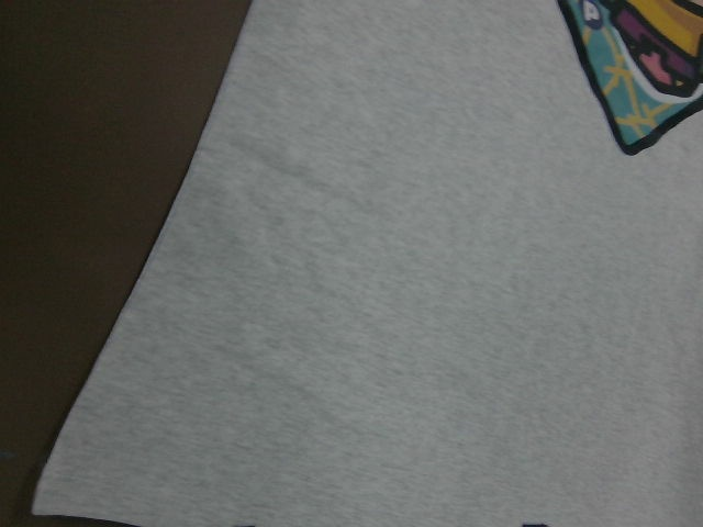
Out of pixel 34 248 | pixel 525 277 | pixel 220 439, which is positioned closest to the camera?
pixel 34 248

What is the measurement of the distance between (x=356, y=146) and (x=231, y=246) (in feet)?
0.30

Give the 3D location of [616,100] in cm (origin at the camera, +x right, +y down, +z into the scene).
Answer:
(18.9, -11.9, 36.4)

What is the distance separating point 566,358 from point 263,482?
217mm

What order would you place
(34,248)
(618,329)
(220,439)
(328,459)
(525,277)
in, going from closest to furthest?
(34,248), (220,439), (328,459), (525,277), (618,329)

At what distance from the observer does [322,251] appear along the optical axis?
286mm

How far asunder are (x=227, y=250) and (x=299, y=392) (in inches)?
3.44

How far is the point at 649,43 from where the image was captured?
14.86 inches

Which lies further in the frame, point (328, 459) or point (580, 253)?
point (580, 253)

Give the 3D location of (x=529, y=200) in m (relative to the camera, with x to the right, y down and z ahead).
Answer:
(0.118, -0.044, 0.338)

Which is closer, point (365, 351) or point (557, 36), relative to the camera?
point (365, 351)

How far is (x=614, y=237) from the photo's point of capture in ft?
1.21

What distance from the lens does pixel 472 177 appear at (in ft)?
1.05

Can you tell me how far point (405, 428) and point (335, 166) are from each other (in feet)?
0.53

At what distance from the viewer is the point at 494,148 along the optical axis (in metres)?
0.33

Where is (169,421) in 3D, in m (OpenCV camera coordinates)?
(-0.093, 0.079, 0.260)

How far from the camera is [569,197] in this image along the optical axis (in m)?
0.35

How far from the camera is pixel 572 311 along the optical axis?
13.95 inches

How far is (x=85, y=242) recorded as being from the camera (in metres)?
0.24

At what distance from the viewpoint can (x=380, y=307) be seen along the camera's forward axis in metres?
0.30

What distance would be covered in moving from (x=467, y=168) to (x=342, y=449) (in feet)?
0.61

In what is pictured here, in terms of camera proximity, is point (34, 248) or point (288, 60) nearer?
point (34, 248)

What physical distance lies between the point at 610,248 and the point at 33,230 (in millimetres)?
357
